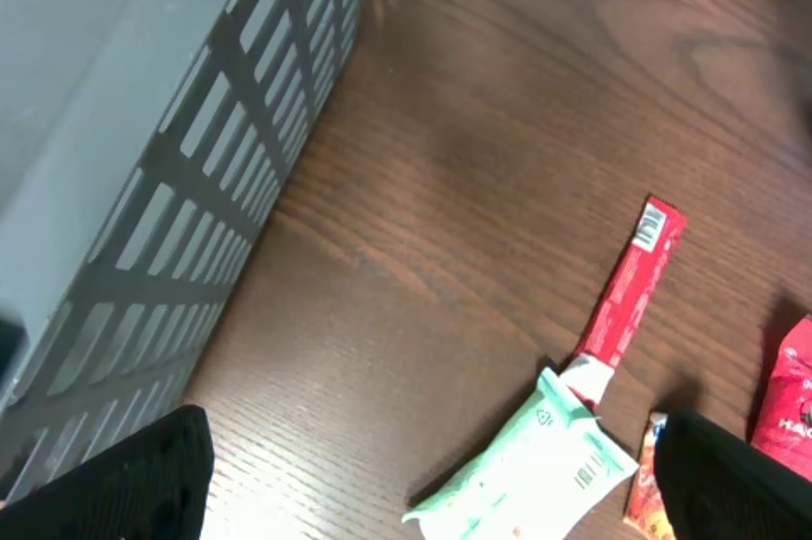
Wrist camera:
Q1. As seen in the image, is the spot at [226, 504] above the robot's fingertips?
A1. No

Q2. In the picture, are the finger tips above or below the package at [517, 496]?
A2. Above

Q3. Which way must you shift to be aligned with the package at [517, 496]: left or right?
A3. Right

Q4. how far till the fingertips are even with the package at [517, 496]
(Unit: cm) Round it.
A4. 16 cm

